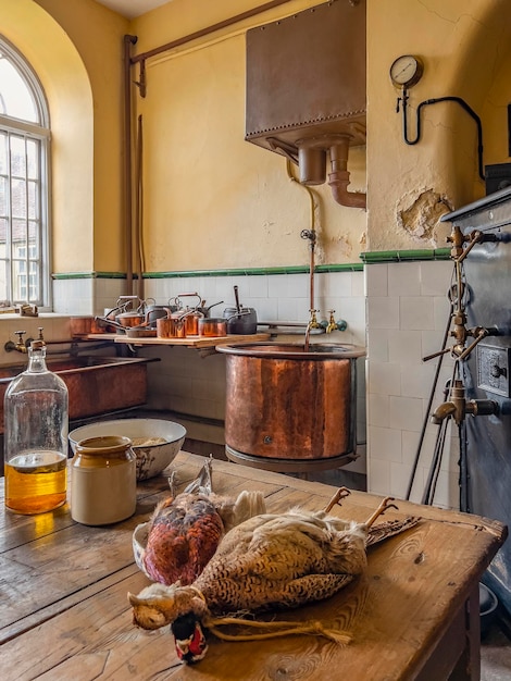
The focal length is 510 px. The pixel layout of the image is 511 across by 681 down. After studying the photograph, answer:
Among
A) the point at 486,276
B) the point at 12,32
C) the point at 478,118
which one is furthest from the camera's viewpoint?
the point at 12,32

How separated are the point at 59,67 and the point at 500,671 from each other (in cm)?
488

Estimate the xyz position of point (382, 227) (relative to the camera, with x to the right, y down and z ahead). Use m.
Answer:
(0.63, -0.56, 2.53)

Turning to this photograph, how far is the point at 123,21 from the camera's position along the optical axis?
4.36 metres

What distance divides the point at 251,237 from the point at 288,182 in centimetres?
48

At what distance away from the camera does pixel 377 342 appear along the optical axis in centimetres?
255

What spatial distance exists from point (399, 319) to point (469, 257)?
25.0 inches

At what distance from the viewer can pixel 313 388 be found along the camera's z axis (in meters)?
2.48

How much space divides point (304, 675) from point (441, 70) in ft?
8.34

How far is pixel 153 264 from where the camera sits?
431 centimetres

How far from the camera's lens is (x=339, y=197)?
3062mm

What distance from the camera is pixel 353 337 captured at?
327 centimetres

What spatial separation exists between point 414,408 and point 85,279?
294 cm

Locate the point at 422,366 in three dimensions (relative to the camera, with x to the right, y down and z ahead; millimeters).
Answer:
(802, 123, 2436)

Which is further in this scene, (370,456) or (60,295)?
(60,295)

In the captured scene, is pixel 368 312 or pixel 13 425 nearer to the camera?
pixel 13 425

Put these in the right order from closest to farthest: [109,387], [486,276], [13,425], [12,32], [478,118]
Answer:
[13,425], [486,276], [478,118], [109,387], [12,32]

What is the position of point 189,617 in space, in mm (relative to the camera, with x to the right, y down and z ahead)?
(-71, 299, 548)

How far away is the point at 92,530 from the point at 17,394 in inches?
12.8

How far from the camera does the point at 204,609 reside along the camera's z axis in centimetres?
57

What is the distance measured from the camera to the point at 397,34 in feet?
7.95

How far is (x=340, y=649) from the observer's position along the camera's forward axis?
563 millimetres

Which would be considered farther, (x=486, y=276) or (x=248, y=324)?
(x=248, y=324)
